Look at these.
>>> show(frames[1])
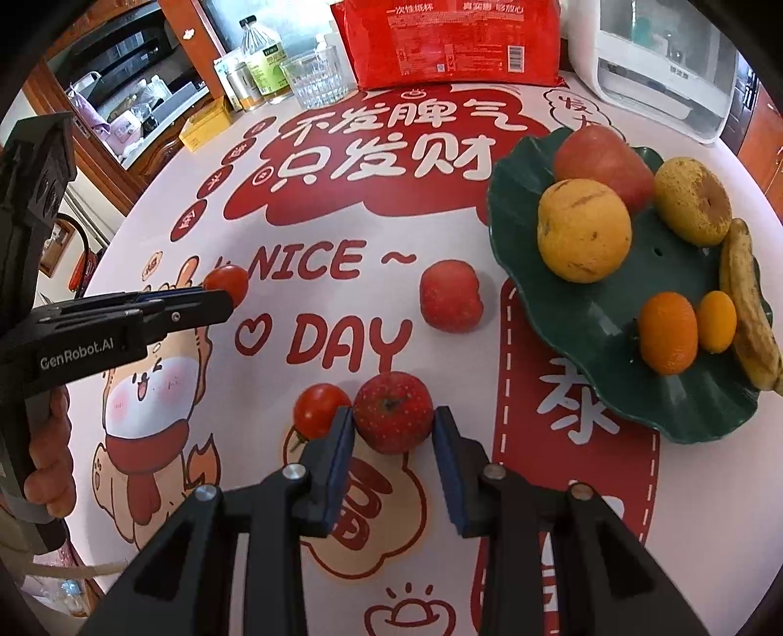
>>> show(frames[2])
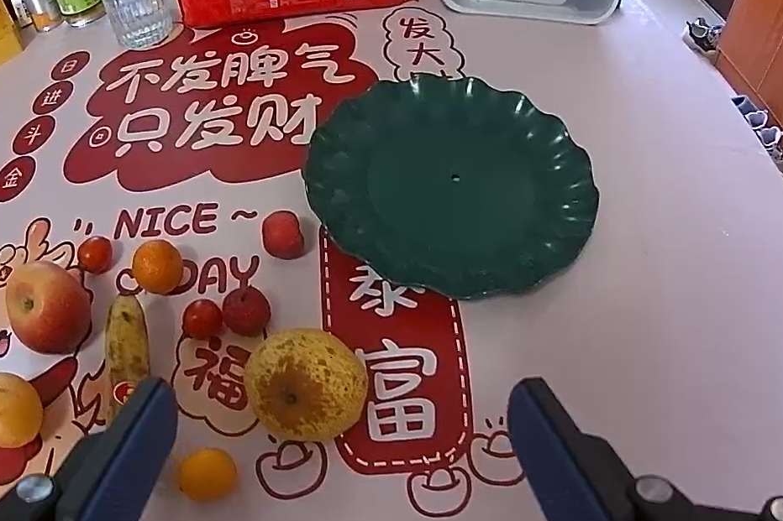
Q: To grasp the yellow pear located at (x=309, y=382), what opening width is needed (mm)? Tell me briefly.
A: 69mm, roughly.
